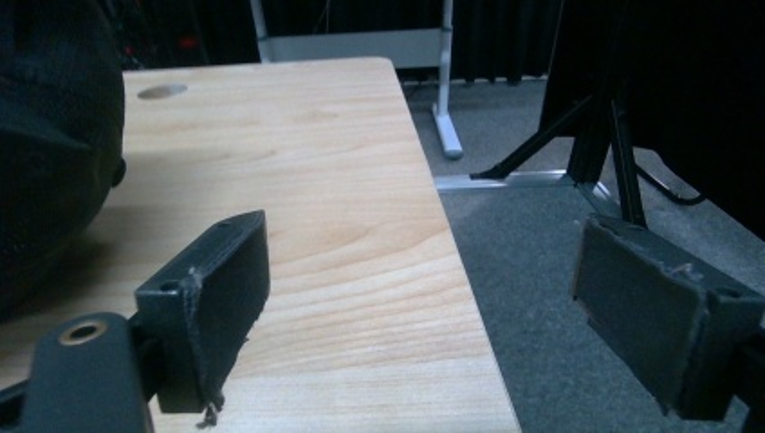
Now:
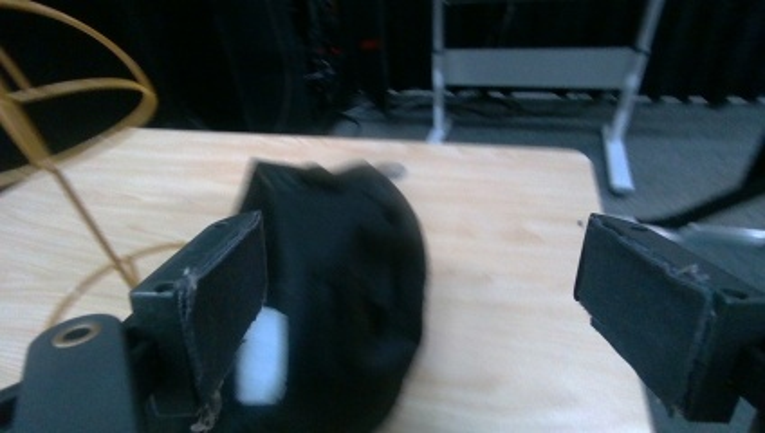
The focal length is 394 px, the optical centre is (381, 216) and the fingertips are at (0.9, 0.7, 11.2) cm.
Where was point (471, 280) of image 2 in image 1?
[254, 157]
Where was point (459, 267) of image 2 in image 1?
[240, 150]
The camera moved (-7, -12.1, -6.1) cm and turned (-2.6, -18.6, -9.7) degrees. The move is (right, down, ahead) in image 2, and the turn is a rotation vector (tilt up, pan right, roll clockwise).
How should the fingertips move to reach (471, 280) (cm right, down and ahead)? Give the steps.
Match in image 1: (254, 157)
Lens distortion: small
With the camera's turn undone = (254, 157) rotated by (2.6, 18.6, 9.7) degrees = (398, 132)
Disparity in y = 132 - 280 = -148 px
Pixels from centre = 132 - 216 = -84 px
Depth = (focal length × move down - pixels from centre × move ahead) / disparity = (394 × (-12.1) - (-84) × (-6.1)) / (-148) = (-4767.4 - 512.4) / (-148) = -5279.8 / (-148) = 35.7 cm
Right of the camera = (x - centre x) × depth / focal length = (471 - 381) × 35.7 / 394 = 8.2 cm
Down from the camera = (y - centre y) × depth / focal length = (280 - 216) × 35.7 / 394 = 5.8 cm
From the fingertips = (right, down, depth) - fingertips = (8.2, 5.8, 35.7) - (0.9, 0.7, 11.2) = (7.3, 5.1, 24.5) cm
Between the fingers? no
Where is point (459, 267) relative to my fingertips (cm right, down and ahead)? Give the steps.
Match in image 1: (240, 150)
Lens distortion: small
With the camera's turn undone = (240, 150) rotated by (2.6, 18.6, 9.7) degrees = (386, 124)
Disparity in y = 124 - 267 = -143 px
Pixels from centre = 124 - 216 = -92 px
Depth = (focal length × move down - pixels from centre × move ahead) / disparity = (394 × (-12.1) - (-92) × (-6.1)) / (-143) = (-4767.4 - 561.2) / (-143) = -5328.6 / (-143) = 37.3 cm
Right of the camera = (x - centre x) × depth / focal length = (459 - 381) × 37.3 / 394 = 7.4 cm
Down from the camera = (y - centre y) × depth / focal length = (267 - 216) × 37.3 / 394 = 4.8 cm
From the fingertips = (right, down, depth) - fingertips = (7.4, 4.8, 37.3) - (0.9, 0.7, 11.2) = (6.5, 4.1, 26.1) cm
Between the fingers? no
